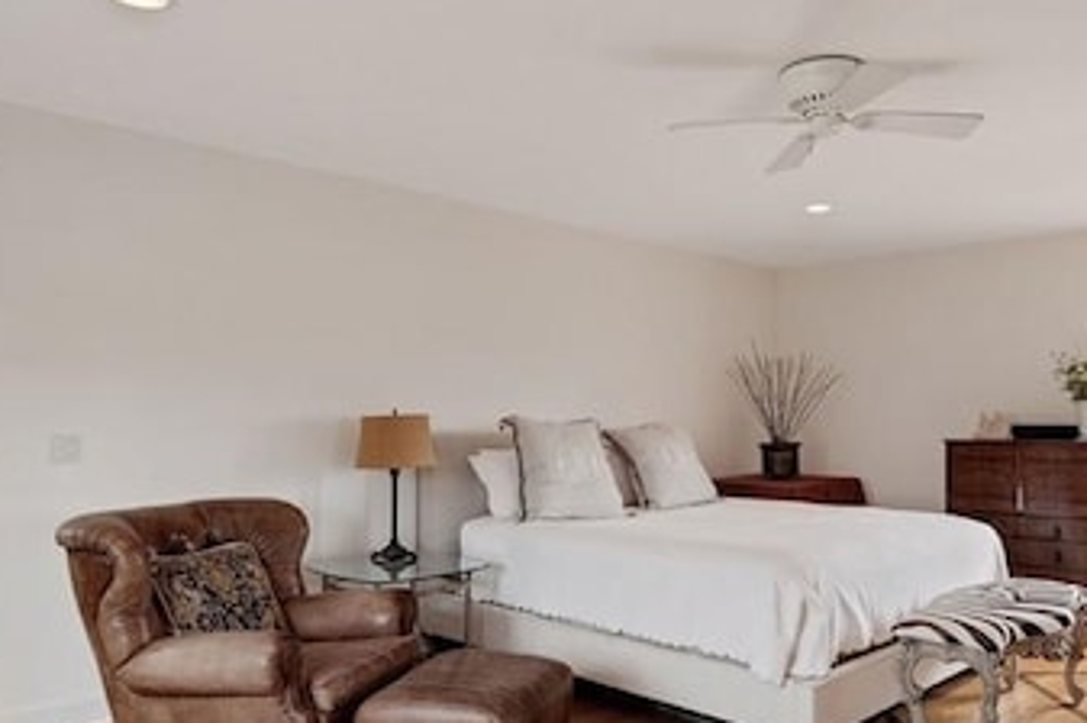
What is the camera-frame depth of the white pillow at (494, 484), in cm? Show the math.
Opposite edges: (490, 447), (505, 519)
Real size parallel to the image plane ≈ 37.6 cm
Size in the image = √((505 − 490)² + (519 − 447)²) = 74 px
Focal length ≈ 910 px
Depth = focal length × real size ÷ size in the image = 910 × 37.6 ÷ 74 = 462.4 cm
